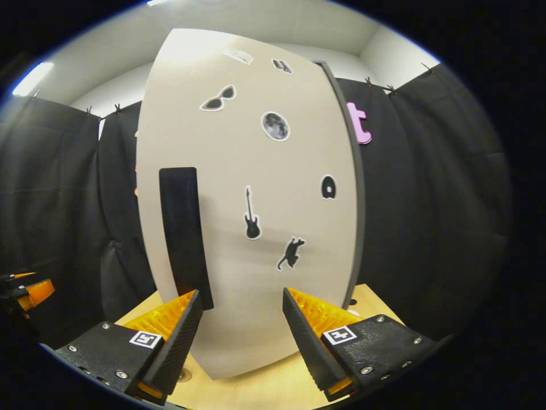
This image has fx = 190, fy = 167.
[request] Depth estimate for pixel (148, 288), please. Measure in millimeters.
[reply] Its depth is about 776 mm.
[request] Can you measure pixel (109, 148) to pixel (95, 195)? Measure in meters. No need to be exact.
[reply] They're about 0.41 m apart.
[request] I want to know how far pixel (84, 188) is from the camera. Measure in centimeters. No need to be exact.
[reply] About 56 cm from the camera.
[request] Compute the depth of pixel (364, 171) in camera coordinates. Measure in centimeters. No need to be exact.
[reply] Its depth is about 87 cm.
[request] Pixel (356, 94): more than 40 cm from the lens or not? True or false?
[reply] true
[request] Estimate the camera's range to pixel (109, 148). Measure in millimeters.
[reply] Maybe 784 mm.
